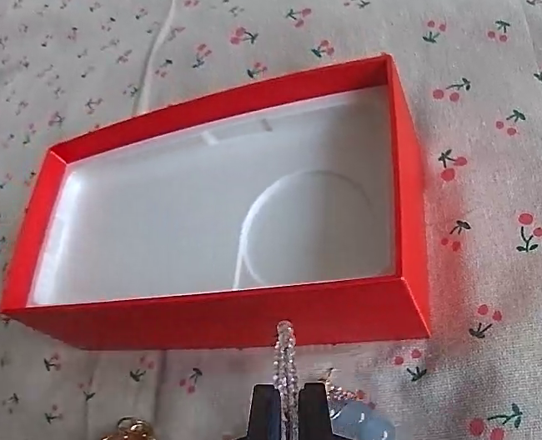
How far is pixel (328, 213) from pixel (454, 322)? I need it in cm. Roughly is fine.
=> Straight line: 6 centimetres.
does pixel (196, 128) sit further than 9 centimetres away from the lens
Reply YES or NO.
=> YES
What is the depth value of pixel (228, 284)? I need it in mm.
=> Around 190 millimetres.
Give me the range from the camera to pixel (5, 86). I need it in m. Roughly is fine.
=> It's about 0.43 metres away.
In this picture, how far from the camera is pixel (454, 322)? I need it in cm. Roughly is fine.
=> It's about 18 centimetres away.
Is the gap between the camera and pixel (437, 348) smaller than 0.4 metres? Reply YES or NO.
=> YES
